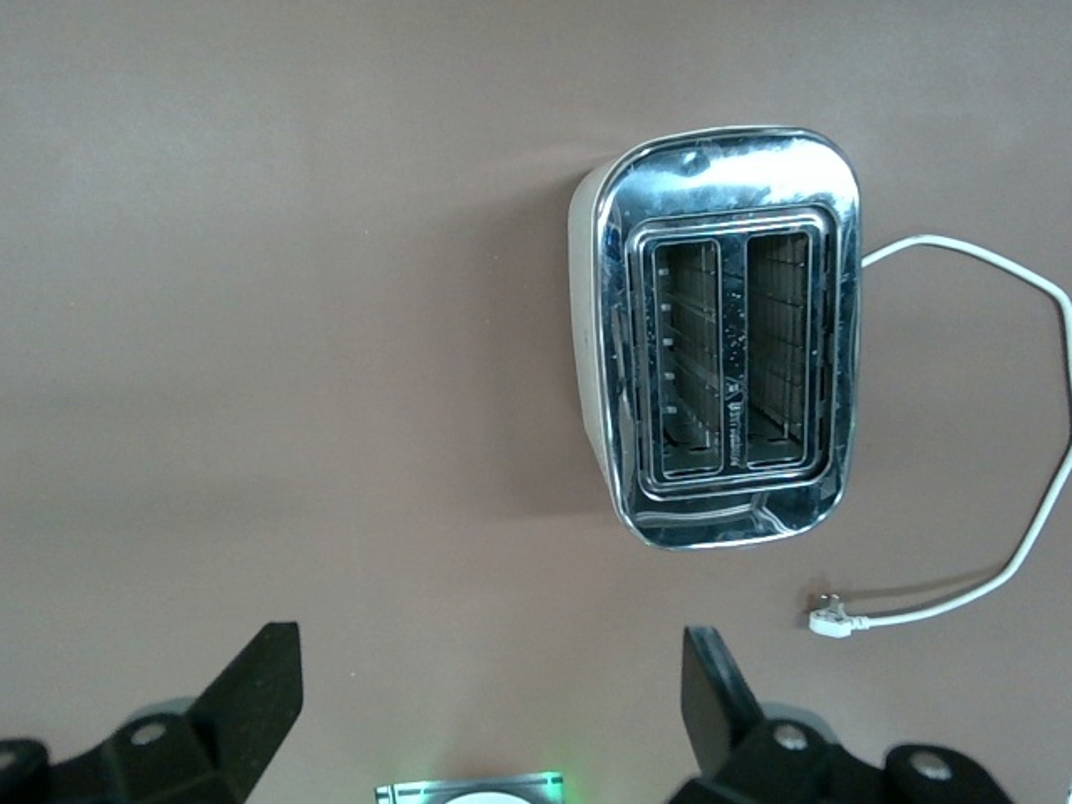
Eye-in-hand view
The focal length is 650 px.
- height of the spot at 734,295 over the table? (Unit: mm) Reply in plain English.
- Its height is 174 mm.
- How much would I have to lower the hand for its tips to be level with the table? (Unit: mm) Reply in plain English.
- I'd estimate 396 mm.
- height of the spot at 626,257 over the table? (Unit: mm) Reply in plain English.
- It's 176 mm up.
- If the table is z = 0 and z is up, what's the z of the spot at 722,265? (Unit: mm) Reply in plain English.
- It's 173 mm up.
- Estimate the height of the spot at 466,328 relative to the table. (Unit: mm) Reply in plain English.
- It's 0 mm up.
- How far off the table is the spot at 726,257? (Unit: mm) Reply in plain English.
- It's 174 mm up.
